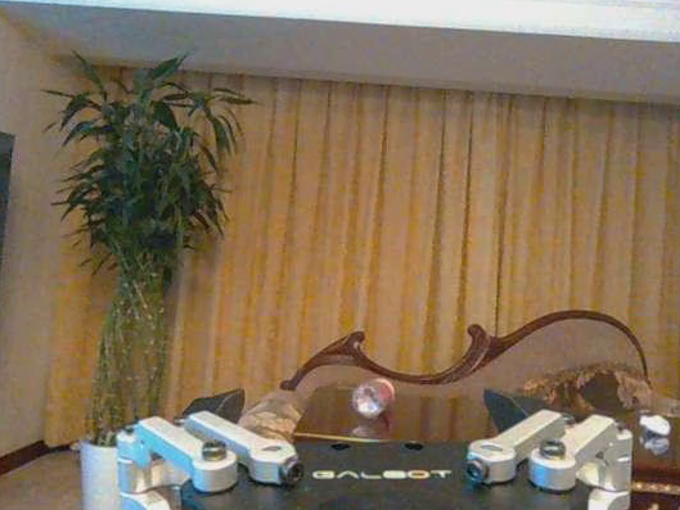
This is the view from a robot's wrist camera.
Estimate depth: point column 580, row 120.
~304 cm.
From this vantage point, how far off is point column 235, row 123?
~307 cm.
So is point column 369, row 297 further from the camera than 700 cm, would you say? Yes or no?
No.
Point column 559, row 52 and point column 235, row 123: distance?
~179 cm.
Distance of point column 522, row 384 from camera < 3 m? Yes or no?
Yes.
